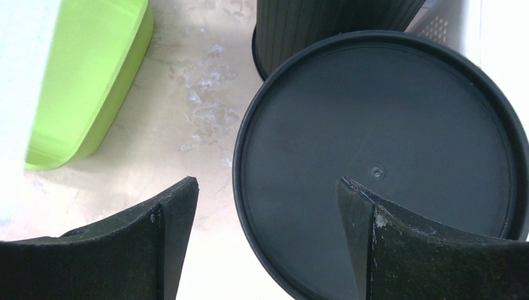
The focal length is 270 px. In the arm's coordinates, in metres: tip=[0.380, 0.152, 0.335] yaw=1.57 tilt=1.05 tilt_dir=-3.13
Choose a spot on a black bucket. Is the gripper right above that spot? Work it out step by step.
Black bucket: at (377, 110)
Where the gripper would land: (269, 187)
Error right in the picture ≈ 0.091 m
Error up in the picture ≈ 0.063 m
Picture right, in the arm's axes = (cos(yaw), sin(yaw)) = (cos(1.57), sin(1.57)) = (0.001, 1.000)
Picture up, in the arm's axes = (-sin(yaw), cos(yaw)) = (-1.000, 0.001)
Move = error right × picture right + error up × picture up = 0.091 × (0.001, 1.000) + 0.063 × (-1.000, 0.001) = (-0.063, 0.091) m
Target = tip + move = (0.380, 0.152) + (-0.063, 0.091) = (0.317, 0.243) m
Distance to move = √((-0.063)² + 0.091²) = 0.111 m
Lined up (within 0.02 m)? 0.111 ≥ 0.02, so no
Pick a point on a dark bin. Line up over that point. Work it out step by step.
Dark bin: at (296, 22)
Where the gripper would land: (269, 187)
Error right in the picture ≈ 0.028 m
Error up in the picture ≈ 0.170 m
Picture right, in the arm's axes = (cos(yaw), sin(yaw)) = (cos(1.57), sin(1.57)) = (0.001, 1.000)
Picture up, in the arm's axes = (-sin(yaw), cos(yaw)) = (-1.000, 0.001)
Move = error right × picture right + error up × picture up = 0.028 × (0.001, 1.000) + 0.170 × (-1.000, 0.001) = (-0.170, 0.028) m
Target = tip + move = (0.380, 0.152) + (-0.170, 0.028) = (0.210, 0.180) m
Distance to move = √((-0.170)² + 0.028²) = 0.172 m
Lined up to begin with (within 0.02 m)? 0.172 ≥ 0.02, so no
